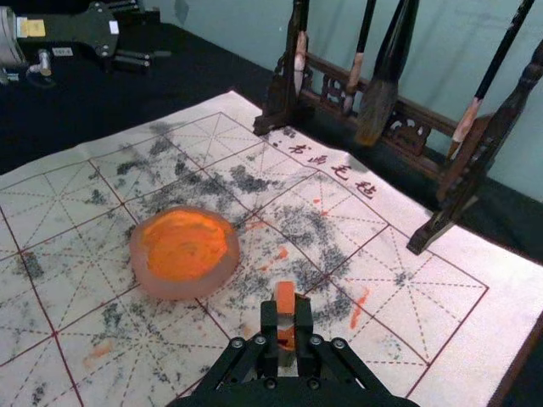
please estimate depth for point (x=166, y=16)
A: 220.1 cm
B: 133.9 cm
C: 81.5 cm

C

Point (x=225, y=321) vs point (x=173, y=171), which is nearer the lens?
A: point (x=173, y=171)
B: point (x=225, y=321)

B

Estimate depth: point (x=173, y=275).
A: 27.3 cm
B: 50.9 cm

A

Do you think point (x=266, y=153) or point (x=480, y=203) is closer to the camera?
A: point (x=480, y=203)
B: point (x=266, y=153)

A

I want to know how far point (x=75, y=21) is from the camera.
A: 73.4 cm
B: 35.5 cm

B

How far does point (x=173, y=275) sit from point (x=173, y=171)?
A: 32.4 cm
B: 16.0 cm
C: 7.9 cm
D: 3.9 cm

B

